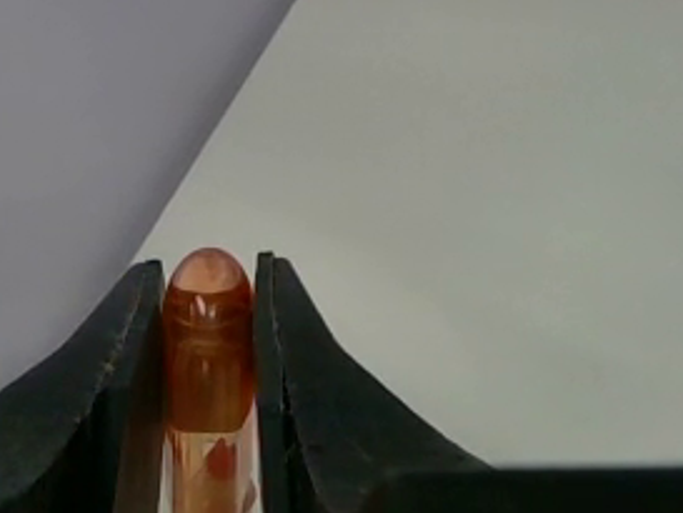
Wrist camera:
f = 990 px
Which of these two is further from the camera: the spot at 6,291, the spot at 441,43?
The spot at 6,291.
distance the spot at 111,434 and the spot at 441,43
Approx. 58.4 cm.
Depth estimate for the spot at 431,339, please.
Approx. 52.7 cm.
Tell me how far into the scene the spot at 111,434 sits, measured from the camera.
Approx. 8.6 cm.
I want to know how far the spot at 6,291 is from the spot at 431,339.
Approx. 37.3 cm.
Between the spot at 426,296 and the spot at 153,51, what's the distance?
Approx. 33.3 cm.
